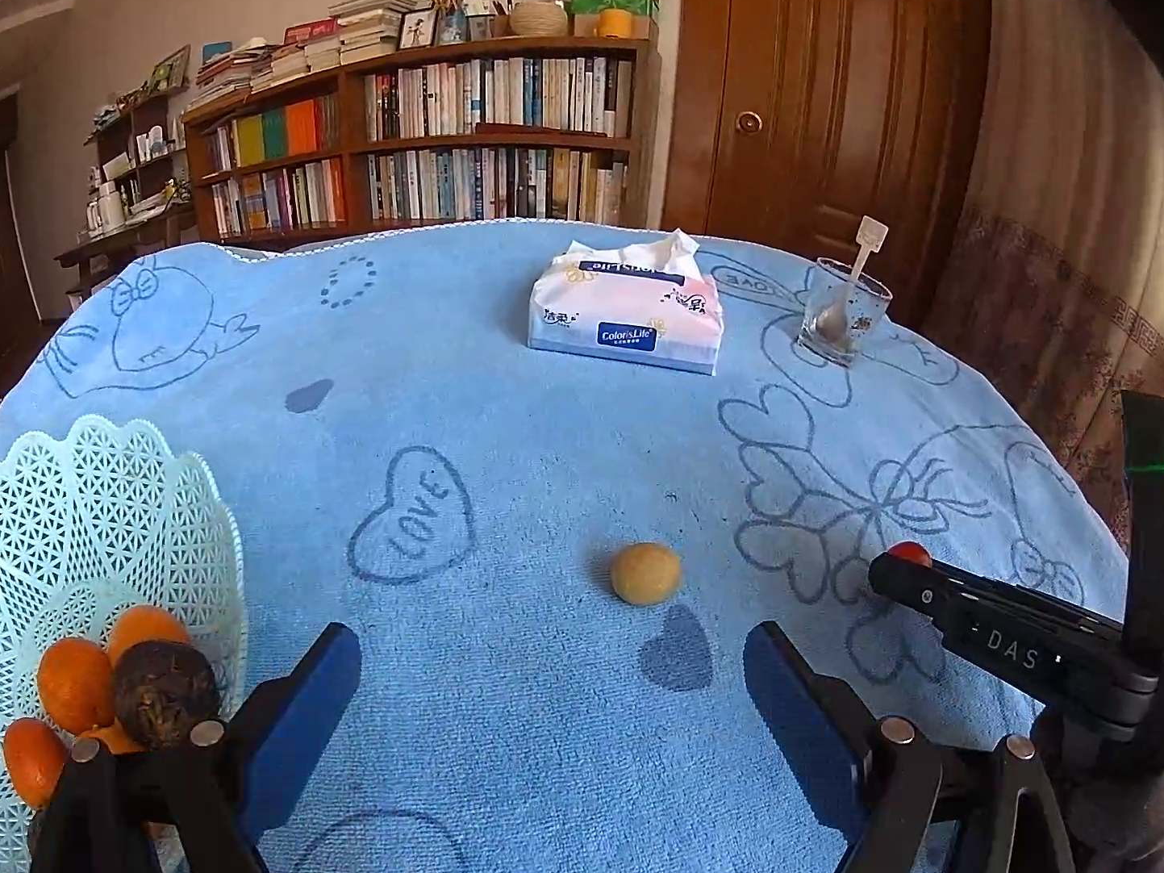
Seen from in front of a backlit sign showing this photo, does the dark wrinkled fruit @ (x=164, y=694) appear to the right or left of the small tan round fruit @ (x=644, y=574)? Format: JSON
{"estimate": "left"}
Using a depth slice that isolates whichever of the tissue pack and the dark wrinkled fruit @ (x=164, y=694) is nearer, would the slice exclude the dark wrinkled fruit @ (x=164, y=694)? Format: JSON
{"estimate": "no"}
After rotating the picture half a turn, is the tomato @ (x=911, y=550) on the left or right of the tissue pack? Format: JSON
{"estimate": "left"}
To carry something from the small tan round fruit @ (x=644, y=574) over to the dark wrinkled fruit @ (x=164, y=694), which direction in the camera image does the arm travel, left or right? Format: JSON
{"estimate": "left"}
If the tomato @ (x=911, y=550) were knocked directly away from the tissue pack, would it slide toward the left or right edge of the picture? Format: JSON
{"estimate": "right"}
